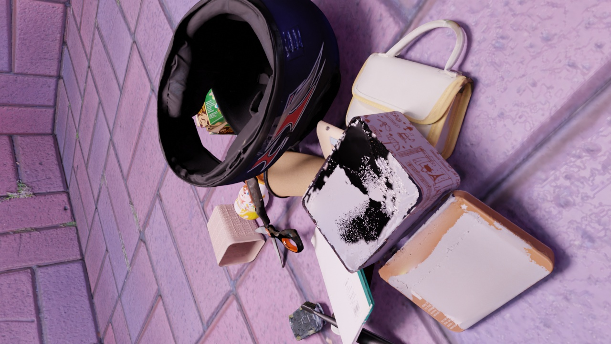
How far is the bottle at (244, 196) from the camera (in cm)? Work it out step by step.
Edge pixels: (263, 173), (237, 214)
Physical size across the line of sight: about 10.0 cm
Size in pixels = sqrt((263 - 237)^2 + (214 - 173)^2) = 49 px
Focal length: about 440 px
Depth = focal length * physical size / size in pixels = 440 * 10.0 / 49 = 89.8 cm
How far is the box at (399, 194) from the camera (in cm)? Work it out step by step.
Edge pixels: (348, 124), (528, 288)
Physical size across the line of sight: about 29.7 cm
Size in pixels = sqrt((528 - 348)^2 + (288 - 124)^2) = 244 px
Depth = focal length * physical size / size in pixels = 440 * 29.7 / 244 = 53.6 cm
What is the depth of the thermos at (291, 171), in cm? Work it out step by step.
Edge pixels: (264, 172), (317, 172)
Physical size across the line of sight: about 9.3 cm
Size in pixels = 317 - 264 = 53 px
Depth = focal length * physical size / size in pixels = 440 * 9.3 / 53 = 77.2 cm
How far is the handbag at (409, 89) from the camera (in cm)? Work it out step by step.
Edge pixels: (452, 20), (415, 127)
Physical size across the line of sight: about 15.2 cm
Size in pixels = sqrt((452 - 415)^2 + (127 - 20)^2) = 113 px
Depth = focal length * physical size / size in pixels = 440 * 15.2 / 113 = 59.2 cm
